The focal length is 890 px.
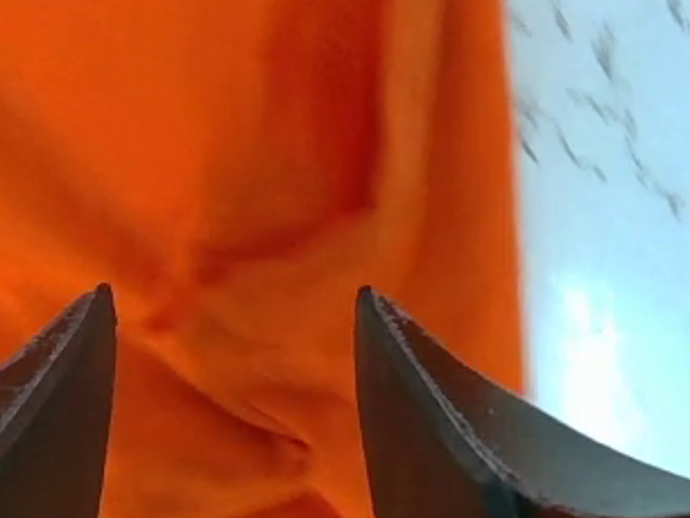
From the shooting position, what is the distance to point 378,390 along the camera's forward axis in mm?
126

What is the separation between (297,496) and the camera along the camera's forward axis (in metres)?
0.199

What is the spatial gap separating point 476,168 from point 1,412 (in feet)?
0.391

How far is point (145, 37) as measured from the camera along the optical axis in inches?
7.41

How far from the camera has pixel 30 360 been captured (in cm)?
11.0

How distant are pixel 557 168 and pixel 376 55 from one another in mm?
44

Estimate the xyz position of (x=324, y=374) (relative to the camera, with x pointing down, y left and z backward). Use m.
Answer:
(0.025, 0.005, -0.193)

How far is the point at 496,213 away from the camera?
0.616ft

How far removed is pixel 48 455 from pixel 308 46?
11.5 cm

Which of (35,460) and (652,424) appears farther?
(652,424)

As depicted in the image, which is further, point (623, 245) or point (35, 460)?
point (623, 245)

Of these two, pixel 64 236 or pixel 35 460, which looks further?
pixel 64 236

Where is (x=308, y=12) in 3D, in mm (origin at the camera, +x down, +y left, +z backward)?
(-53, 8, -185)

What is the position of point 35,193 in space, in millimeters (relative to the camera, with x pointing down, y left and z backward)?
(-15, 70, -193)

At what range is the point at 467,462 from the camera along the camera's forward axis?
8.3 cm

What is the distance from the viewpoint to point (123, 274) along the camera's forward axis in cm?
19.5

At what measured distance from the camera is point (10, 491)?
81mm

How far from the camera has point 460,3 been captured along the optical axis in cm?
18.2

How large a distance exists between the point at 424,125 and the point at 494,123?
1.4cm

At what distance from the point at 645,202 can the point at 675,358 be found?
0.033m

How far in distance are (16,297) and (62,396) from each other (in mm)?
104
